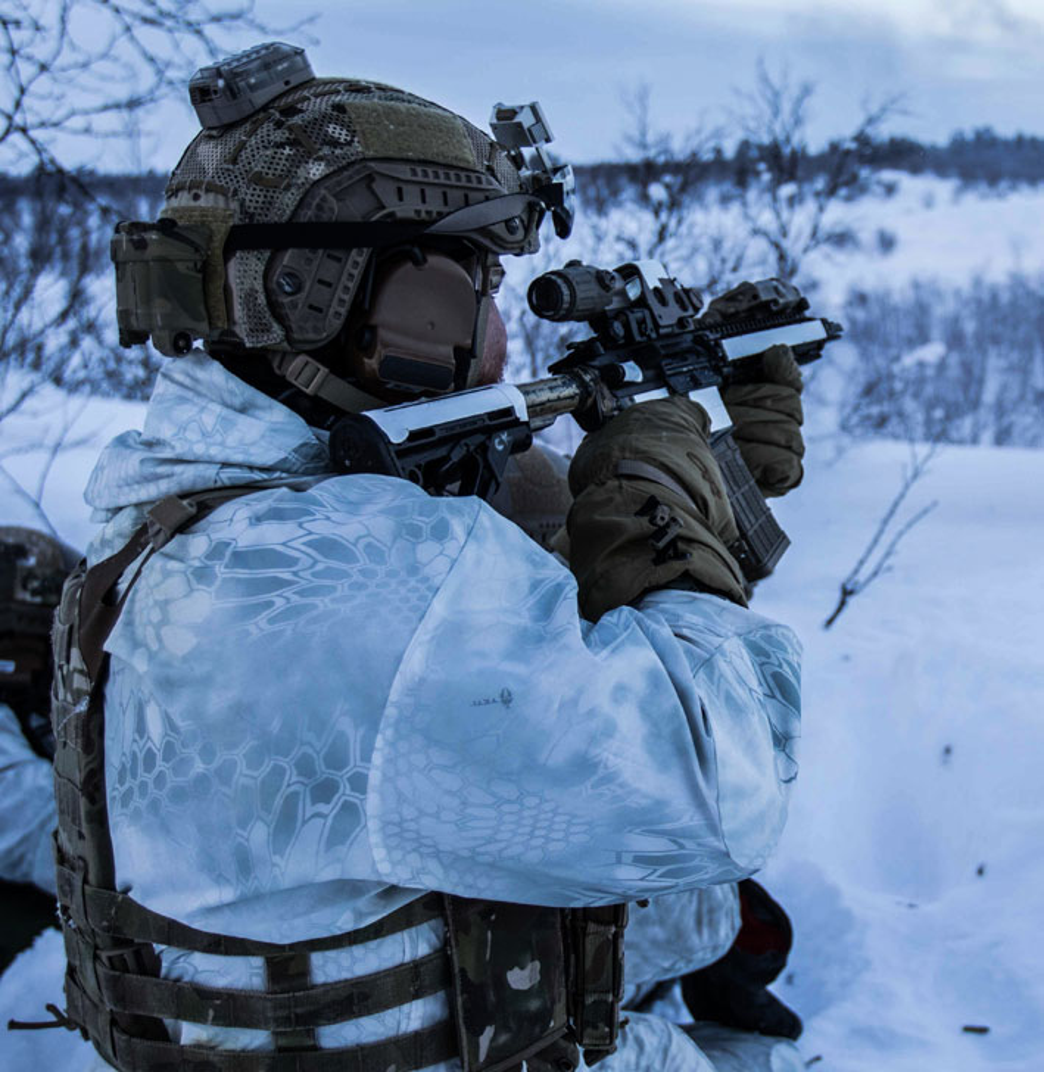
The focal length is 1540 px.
Any idea how wide the headset ear cup @ (418, 327) is? Answer: Width-wise, the headset ear cup @ (418, 327) comes in at 0.3 ft.
Any idea how wide the tactical glove @ (650, 510) is? Answer: Width-wise, the tactical glove @ (650, 510) comes in at 0.4 ft.
Any idea how wide the combat helmet @ (337, 228) is? Answer: Width-wise, the combat helmet @ (337, 228) comes in at 0.9 ft.
Any idea how wide the camouflage helmet cover @ (332, 184) is? Answer: Width-wise, the camouflage helmet cover @ (332, 184) comes in at 0.7 ft.
Report the depth value at the tactical glove @ (650, 510). Answer: Looking through the camera, the tactical glove @ (650, 510) is about 4.0 ft away.
